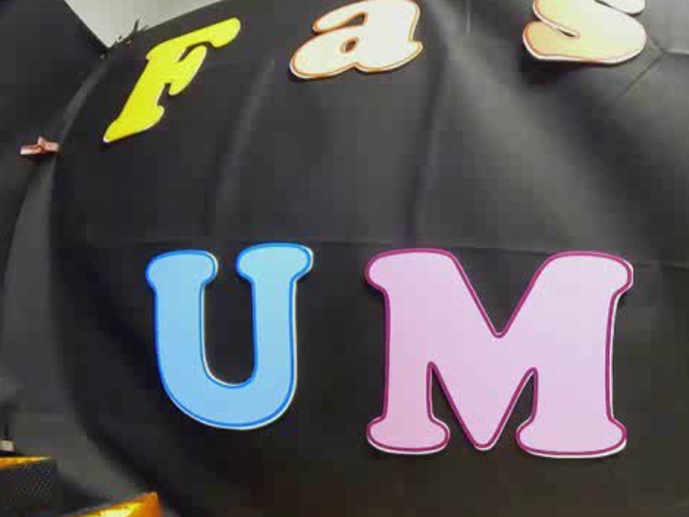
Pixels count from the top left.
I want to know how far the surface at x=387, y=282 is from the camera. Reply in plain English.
It's roughly 567 mm from the lens.

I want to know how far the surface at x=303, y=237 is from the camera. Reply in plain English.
It's roughly 625 mm from the lens.

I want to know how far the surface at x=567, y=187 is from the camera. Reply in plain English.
It's roughly 497 mm from the lens.

